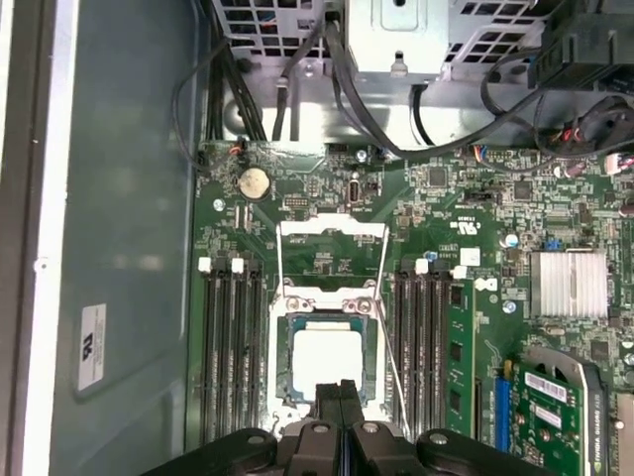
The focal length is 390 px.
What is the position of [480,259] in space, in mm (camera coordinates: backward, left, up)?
(-262, -111, -12)

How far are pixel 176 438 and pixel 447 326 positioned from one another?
186 mm

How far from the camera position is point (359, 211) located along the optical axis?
0.863ft

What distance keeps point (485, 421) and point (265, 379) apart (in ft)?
0.481

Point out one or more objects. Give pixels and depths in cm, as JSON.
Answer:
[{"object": "cpu cover", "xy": [332, 228], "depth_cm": 26.1}]

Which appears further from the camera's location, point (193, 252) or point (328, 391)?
point (193, 252)

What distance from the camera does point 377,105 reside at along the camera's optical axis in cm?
28.2

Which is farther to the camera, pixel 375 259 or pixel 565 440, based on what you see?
pixel 375 259

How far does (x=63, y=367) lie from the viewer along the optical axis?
0.428ft

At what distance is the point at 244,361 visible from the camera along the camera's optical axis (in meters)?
0.255

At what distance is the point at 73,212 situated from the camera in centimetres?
13.2

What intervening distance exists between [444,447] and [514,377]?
0.544 feet

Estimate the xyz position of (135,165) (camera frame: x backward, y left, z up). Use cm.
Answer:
(-18.1, 8.3, 3.5)

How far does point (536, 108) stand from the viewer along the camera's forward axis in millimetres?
259

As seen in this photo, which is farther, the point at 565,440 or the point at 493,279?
the point at 493,279

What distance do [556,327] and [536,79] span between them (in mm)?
156

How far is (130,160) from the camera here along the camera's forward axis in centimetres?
17.5

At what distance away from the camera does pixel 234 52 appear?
10.63 inches
